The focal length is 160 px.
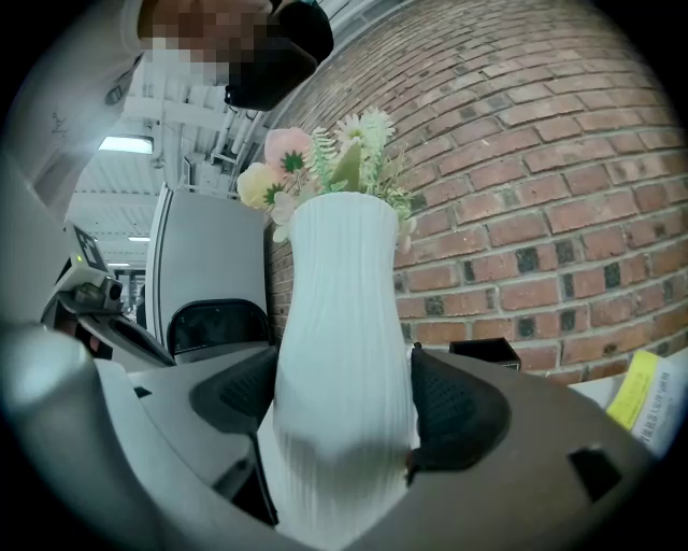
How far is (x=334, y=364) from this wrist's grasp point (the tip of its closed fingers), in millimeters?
51

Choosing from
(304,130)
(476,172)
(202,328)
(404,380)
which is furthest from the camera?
(304,130)

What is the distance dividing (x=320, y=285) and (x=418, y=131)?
0.483 meters

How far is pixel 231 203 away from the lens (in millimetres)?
711

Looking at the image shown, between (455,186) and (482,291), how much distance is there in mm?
216

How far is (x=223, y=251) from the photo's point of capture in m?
0.654

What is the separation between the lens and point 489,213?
23.3 centimetres

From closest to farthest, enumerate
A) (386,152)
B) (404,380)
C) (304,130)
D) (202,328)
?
(404,380)
(386,152)
(202,328)
(304,130)

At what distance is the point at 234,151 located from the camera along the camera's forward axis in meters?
1.260

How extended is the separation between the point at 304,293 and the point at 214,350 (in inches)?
29.35

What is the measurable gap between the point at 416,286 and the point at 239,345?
0.725 metres

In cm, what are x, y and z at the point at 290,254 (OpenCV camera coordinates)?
(-25.4, -8.7, 74.3)

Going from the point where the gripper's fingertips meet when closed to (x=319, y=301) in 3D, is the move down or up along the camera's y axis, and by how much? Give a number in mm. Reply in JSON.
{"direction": "up", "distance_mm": 41}

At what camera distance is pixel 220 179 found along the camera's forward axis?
1.659 meters

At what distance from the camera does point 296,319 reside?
0.069 m

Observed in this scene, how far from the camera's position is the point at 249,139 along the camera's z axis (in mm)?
1186

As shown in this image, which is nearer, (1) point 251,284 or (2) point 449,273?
(2) point 449,273

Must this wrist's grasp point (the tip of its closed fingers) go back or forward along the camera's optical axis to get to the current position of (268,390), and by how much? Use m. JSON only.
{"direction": "back", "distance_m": 0.039}

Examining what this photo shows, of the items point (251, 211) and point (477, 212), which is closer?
point (477, 212)

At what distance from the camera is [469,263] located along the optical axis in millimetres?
265

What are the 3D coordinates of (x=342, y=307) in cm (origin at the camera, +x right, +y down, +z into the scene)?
(-0.1, 1.4, 6.6)

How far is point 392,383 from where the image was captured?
0.061 metres

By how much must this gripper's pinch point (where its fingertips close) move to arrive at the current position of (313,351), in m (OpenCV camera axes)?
(-0.005, -0.022, -0.046)

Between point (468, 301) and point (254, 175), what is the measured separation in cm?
36.7

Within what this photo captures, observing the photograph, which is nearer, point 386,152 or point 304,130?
point 386,152

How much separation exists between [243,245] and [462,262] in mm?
876

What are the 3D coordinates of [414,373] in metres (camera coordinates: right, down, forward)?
(0.036, 0.052, 0.072)
